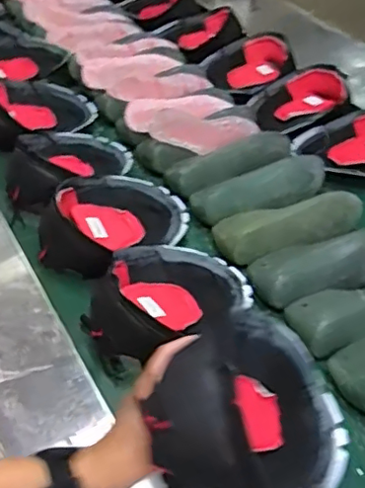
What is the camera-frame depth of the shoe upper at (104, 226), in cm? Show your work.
Edges: (38, 234), (190, 218)
Actual span across the line of sight ~ 23.5 cm
Span in pixels = sqrt((190 - 38)**2 + (234 - 218)**2) = 153 px
Focal length ~ 580 px
Depth = focal length * actual span / span in pixels = 580 * 23.5 / 153 = 89.1 cm
